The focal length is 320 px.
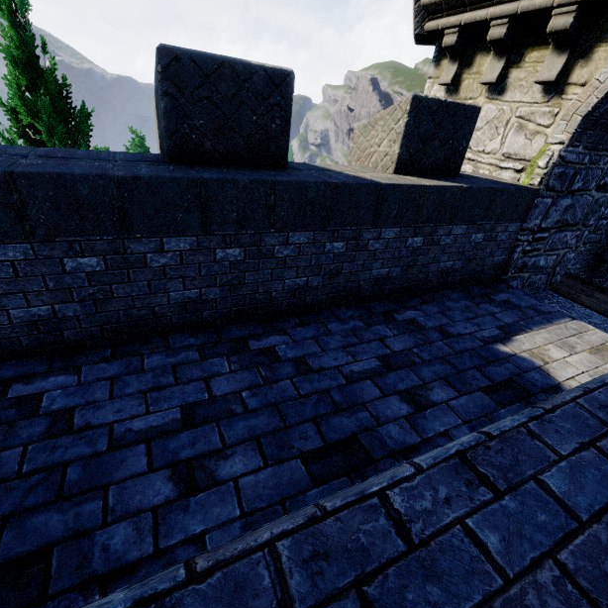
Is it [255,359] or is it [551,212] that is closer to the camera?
[255,359]

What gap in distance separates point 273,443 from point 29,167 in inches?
113

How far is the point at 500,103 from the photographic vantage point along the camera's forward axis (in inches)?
221

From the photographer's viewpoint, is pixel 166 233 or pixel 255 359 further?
pixel 255 359

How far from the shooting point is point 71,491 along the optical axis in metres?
2.08

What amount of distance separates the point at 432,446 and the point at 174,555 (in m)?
2.06

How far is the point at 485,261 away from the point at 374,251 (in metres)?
2.52

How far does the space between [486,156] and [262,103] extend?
4.71 m

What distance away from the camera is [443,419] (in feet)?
9.74

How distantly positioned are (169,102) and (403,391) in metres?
3.65

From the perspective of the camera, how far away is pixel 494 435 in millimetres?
1578

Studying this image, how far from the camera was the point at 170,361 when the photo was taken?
3.18 meters

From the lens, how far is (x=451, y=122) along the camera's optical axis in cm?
450

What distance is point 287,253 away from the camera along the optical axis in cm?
371

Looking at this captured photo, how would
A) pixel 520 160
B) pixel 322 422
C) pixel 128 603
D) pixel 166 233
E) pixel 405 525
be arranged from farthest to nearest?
pixel 520 160 > pixel 166 233 > pixel 322 422 > pixel 405 525 > pixel 128 603

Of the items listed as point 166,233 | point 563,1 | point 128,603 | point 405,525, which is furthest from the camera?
point 563,1

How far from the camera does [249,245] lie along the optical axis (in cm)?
344

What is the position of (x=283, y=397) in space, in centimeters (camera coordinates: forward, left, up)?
(298, 19, -87)

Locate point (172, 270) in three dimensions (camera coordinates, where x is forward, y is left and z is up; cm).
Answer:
(322, 134, 34)

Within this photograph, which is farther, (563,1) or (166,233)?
(563,1)

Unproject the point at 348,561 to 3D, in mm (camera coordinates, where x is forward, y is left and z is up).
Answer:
(1055, -145, -852)

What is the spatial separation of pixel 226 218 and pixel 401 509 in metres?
2.81

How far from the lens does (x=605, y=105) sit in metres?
4.53
